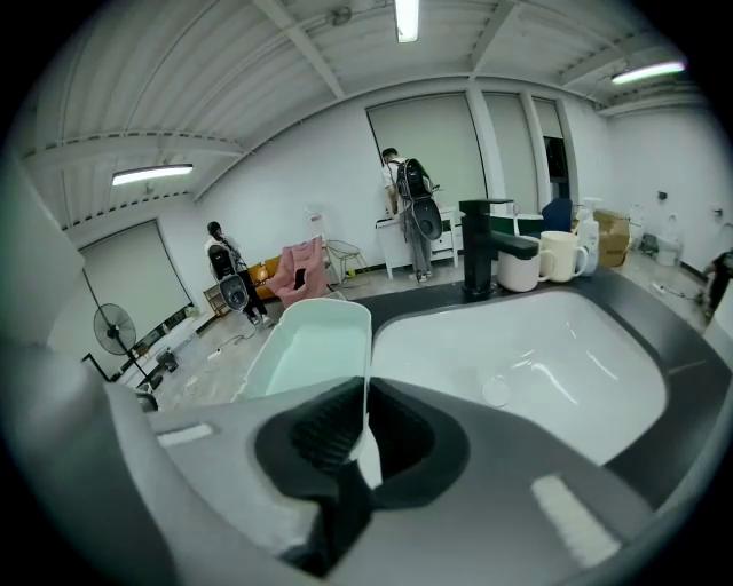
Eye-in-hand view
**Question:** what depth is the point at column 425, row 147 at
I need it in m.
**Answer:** approximately 2.05 meters

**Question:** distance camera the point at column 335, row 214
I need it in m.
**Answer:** approximately 2.60 meters

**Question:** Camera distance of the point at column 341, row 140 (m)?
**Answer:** approximately 2.08 meters

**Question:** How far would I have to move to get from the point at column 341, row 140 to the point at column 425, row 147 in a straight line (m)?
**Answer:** approximately 1.25 meters

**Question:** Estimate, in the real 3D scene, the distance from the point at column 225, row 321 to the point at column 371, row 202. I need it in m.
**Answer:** approximately 3.51 meters

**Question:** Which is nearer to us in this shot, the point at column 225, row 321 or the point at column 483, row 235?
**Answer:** the point at column 483, row 235

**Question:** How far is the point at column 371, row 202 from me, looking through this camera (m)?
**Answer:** approximately 2.46 meters

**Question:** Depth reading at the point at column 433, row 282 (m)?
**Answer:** approximately 1.99 meters

